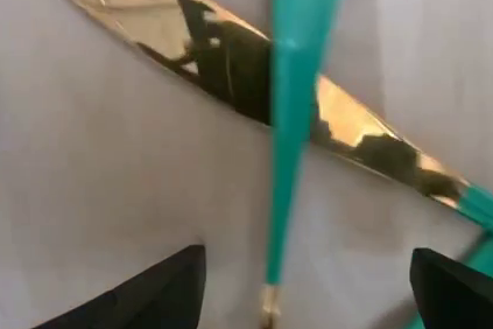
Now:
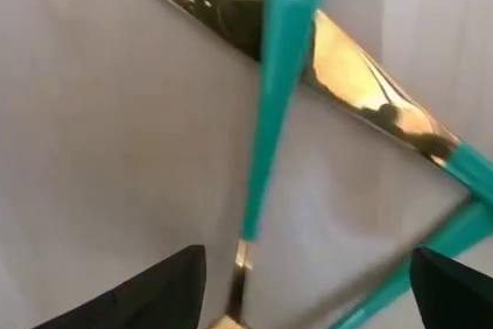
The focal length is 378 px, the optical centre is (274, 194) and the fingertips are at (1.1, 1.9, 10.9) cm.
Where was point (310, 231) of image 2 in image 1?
[333, 277]
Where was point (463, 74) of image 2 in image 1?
[464, 120]
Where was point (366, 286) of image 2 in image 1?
[393, 326]
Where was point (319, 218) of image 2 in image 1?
[341, 264]
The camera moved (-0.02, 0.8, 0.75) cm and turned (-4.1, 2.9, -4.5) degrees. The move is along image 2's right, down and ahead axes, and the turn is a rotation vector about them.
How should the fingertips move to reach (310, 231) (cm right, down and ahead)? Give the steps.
Match in image 1: (333, 277)
Lens distortion: small
Corrected for the turn = (333, 277) rotated by (4.1, -2.9, 4.5) degrees = (307, 252)
Disparity in y = 252 - 231 = 21 px
Pixels from centre = 252 - 194 = 58 px
Depth = (focal length * move down - pixels from centre * move ahead) / disparity = (378 * 0.8 - 58 * 0.75) / 21 = (302.4 - 43.5) / 21 = 258.9 / 21 = 12.3 cm
Right of the camera = (x - centre x) * depth / focal length = (310 - 274) * 12.3 / 378 = 1.2 cm
Down from the camera = (y - centre y) * depth / focal length = (231 - 194) * 12.3 / 378 = 1.2 cm
Offset = (right, down, depth) - fingertips = (1.2, 1.2, 12.3) - (1.1, 1.9, 10.9) = (0.1, -0.7, 1.4) cm
Between the fingers? no
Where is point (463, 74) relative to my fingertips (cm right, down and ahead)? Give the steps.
Match in image 1: (464, 120)
Lens distortion: small
Corrected for the turn = (464, 120) rotated by (4.1, -2.9, 4.5) degrees = (449, 108)
Disparity in y = 108 - 74 = 34 px
Pixels from centre = 108 - 194 = -86 px
Depth = (focal length * move down - pixels from centre * move ahead) / disparity = (378 * 0.8 - (-86) * 0.75) / 34 = (302.4 - (-64.5)) / 34 = 366.9 / 34 = 10.8 cm
Right of the camera = (x - centre x) * depth / focal length = (463 - 274) * 10.8 / 378 = 5.4 cm
Down from the camera = (y - centre y) * depth / focal length = (74 - 194) * 10.8 / 378 = -3.4 cm
Offset = (right, down, depth) - fingertips = (5.4, -3.4, 10.8) - (1.1, 1.9, 10.9) = (4.3, -5.3, -0.1) cm
Between the fingers? no
